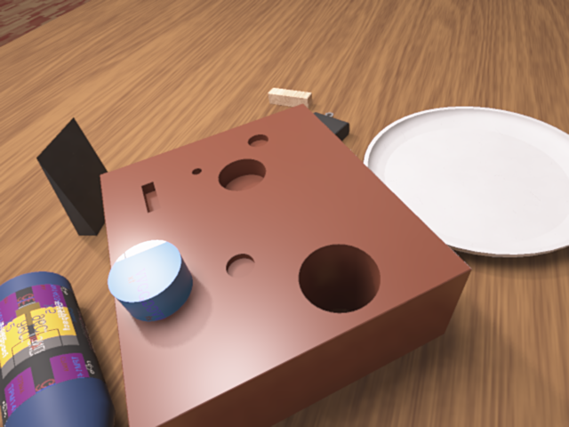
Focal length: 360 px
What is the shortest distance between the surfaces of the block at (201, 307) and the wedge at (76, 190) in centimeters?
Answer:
5
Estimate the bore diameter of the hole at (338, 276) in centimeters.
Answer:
4
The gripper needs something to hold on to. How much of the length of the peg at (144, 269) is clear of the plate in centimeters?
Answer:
2
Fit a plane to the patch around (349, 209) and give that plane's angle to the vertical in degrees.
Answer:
90
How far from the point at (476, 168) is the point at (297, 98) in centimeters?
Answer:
23
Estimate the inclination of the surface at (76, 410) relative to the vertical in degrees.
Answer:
46
